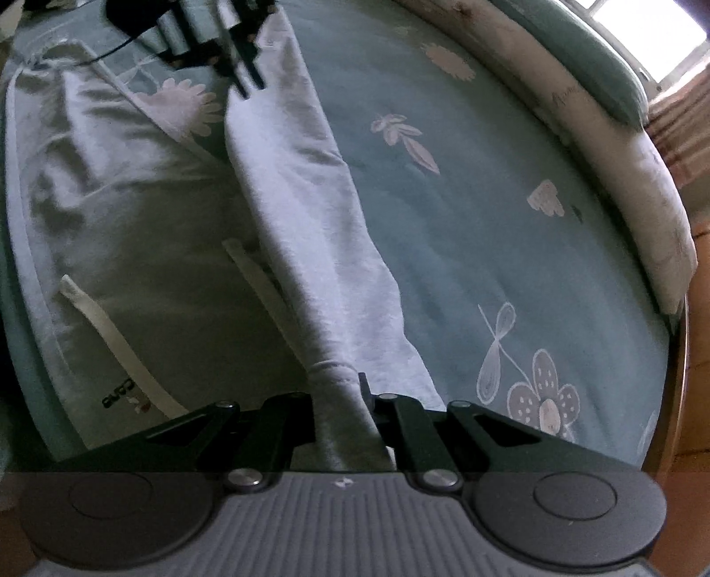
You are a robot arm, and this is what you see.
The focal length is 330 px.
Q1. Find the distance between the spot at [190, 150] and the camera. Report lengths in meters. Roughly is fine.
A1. 0.28 m.

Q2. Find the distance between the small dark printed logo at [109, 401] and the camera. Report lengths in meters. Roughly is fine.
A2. 0.19 m.

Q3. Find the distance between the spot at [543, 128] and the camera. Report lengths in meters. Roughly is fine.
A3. 0.57 m.

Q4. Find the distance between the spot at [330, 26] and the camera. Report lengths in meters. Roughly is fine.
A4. 0.45 m.

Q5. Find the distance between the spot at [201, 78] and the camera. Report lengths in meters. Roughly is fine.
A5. 0.32 m.

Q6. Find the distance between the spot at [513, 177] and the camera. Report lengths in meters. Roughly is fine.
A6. 0.44 m.

